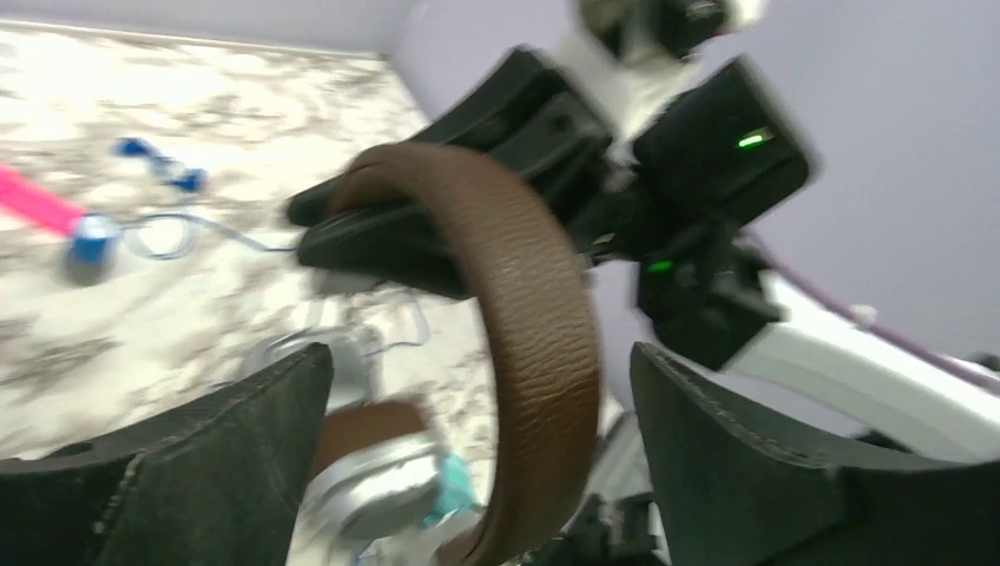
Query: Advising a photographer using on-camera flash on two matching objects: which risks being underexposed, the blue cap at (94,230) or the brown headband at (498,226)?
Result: the blue cap
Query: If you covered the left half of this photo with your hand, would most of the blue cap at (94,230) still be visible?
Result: no
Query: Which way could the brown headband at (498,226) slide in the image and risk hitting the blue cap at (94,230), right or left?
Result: left
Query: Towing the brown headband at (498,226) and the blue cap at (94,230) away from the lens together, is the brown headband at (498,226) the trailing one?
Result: yes
